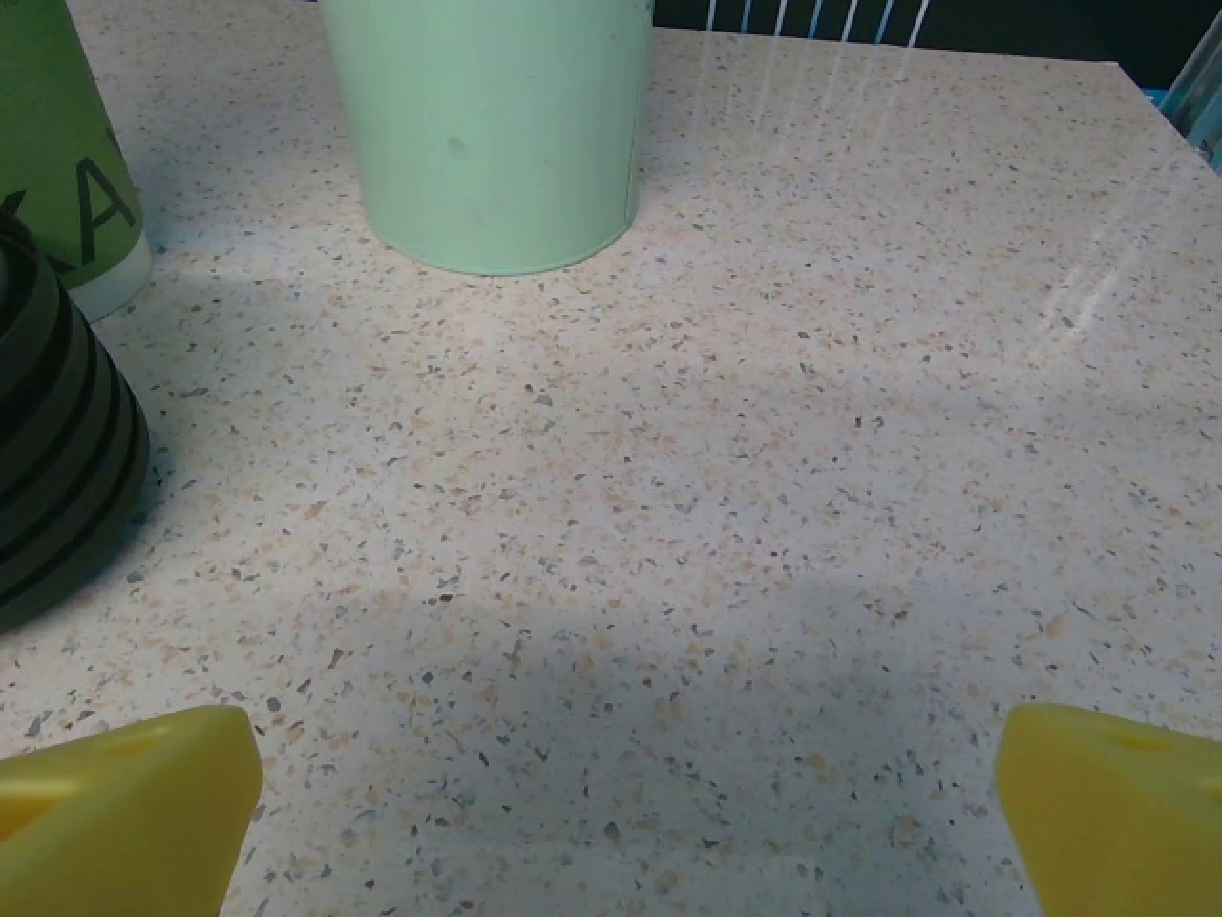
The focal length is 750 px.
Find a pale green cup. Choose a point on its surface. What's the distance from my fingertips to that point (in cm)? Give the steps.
Where the fingertips would meet: pixel (624, 744), depth ~ 9.3 cm
Pale green cup: pixel (493, 109), depth ~ 21.4 cm
Ahead = object depth - fingertip depth = 21.4 - 9.3 = 12.1 cm
Right of the fingertips ~ -3.6 cm
Down from the fingertips ~ -13.7 cm
Straight-line distance = sqrt(ahead**2 + right**2 + down**2) = sqrt(12.1**2 + (-3.6)**2 + (-13.7)**2) = 18.6 cm
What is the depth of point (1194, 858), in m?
0.06
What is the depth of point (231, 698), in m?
0.16
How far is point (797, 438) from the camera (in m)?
0.22
